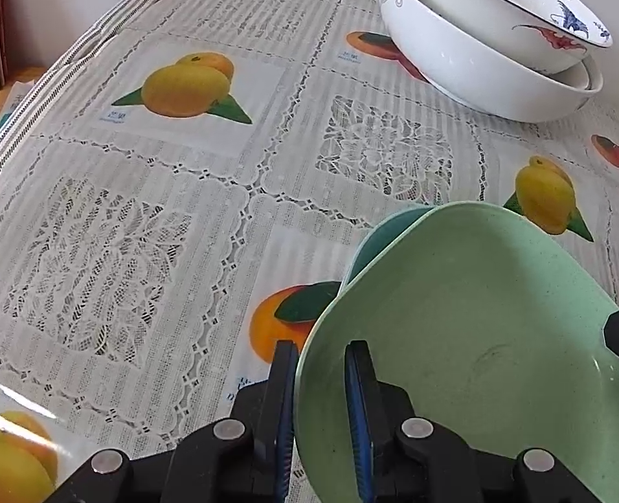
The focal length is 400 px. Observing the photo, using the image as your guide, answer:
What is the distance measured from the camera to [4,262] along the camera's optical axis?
0.153m

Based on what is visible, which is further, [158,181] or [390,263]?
[158,181]

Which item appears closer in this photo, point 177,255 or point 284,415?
point 284,415

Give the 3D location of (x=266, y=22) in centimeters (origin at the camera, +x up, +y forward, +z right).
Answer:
(18.1, 27.6, -3.5)

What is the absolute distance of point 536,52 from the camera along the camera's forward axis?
203mm

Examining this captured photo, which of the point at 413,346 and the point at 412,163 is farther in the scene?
the point at 412,163

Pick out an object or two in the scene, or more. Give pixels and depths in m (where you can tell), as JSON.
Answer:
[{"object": "darker teal plate", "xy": [382, 233]}, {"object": "large white bowl", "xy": [482, 61], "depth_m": 0.204}, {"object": "light green square plate", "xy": [482, 340], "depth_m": 0.148}]

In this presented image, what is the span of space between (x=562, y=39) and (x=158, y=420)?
299 millimetres

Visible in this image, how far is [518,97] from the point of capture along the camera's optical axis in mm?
219

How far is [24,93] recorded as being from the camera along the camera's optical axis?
0.372m

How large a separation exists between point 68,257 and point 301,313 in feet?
0.369

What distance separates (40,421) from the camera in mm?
126

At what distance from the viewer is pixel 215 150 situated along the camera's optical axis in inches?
8.08

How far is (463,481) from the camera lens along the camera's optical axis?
0.061 m

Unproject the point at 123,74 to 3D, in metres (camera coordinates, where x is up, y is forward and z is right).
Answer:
(0.116, 0.223, -0.122)

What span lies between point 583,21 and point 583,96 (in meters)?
0.109

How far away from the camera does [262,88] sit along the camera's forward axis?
235mm

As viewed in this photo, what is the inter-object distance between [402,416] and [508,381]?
87mm
